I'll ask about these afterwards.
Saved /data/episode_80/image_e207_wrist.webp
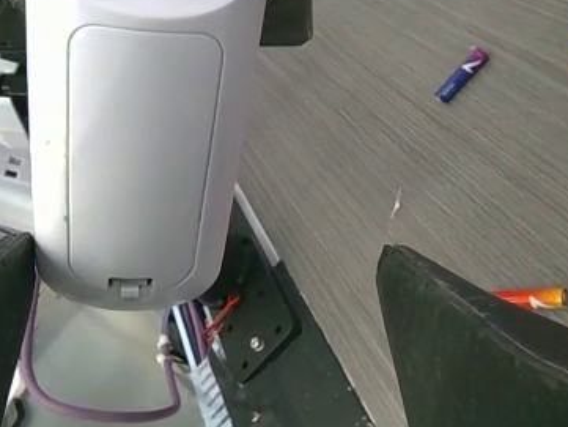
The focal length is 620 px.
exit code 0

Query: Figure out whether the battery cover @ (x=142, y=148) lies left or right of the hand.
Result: Left.
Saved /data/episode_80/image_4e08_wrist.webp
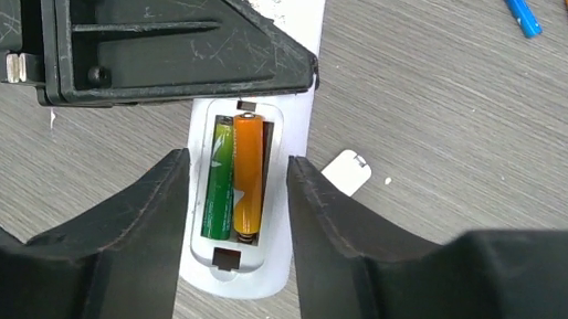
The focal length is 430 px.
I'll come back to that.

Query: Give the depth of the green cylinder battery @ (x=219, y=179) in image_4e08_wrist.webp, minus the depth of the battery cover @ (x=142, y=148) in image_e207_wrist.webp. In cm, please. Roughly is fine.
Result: 3 centimeters.
